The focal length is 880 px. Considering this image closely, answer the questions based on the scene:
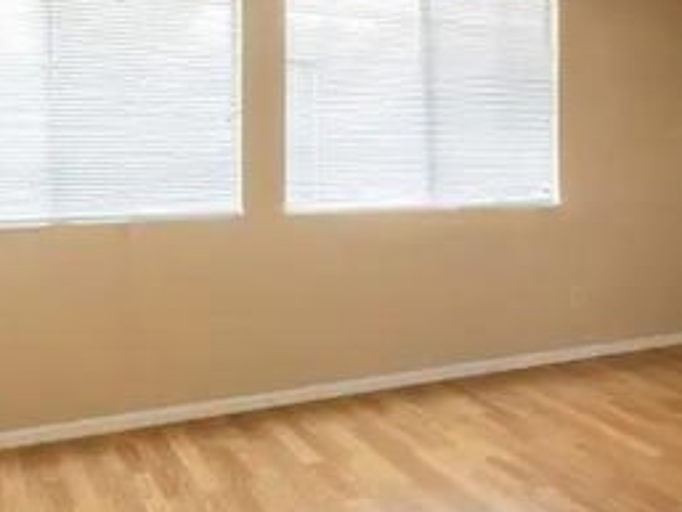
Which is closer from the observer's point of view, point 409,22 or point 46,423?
point 46,423

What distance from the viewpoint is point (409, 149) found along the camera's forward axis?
14.6 ft

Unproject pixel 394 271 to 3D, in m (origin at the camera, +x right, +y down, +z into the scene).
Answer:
(0.27, 0.08, 4.41)

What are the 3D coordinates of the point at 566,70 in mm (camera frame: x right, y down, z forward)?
(1263, -1034, 4853)

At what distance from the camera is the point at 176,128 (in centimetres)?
388

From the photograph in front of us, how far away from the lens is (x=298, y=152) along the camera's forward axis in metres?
4.15

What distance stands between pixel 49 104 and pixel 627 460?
2.70m

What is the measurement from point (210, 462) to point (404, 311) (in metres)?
1.43

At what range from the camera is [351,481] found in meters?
3.18

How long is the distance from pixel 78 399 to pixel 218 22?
5.74ft

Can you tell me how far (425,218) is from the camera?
4.49 m

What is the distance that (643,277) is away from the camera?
5172 millimetres

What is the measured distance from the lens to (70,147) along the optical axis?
3683 mm

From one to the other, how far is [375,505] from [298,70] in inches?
82.7

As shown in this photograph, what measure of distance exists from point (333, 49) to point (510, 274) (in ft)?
5.08

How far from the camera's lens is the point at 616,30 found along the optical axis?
16.3ft

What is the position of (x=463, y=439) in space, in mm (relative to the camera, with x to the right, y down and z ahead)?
(515, 766, 3640)

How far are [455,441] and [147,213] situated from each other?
5.37 feet

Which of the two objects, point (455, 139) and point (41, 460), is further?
point (455, 139)

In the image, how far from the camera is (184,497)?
306cm

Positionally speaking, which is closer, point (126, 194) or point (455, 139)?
point (126, 194)
